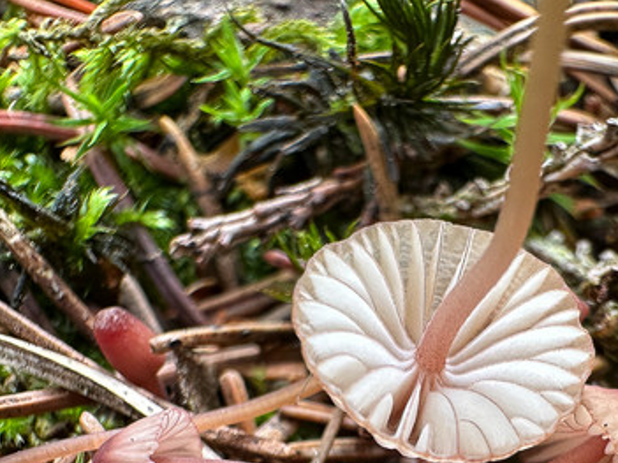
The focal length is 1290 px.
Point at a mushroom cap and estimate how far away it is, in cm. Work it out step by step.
Location: (483, 358)
Endpoints: (296, 287), (578, 396)
Size in pixels = sqrt((578 - 296)**2 + (396 - 287)**2) = 302 px
Physical size ~ 2.1 cm
Depth = focal length * physical size / size in pixels = 1290 * 2.1 / 302 = 9.0 cm
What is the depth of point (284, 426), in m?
0.10
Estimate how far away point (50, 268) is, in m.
0.10
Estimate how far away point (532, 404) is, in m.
0.09
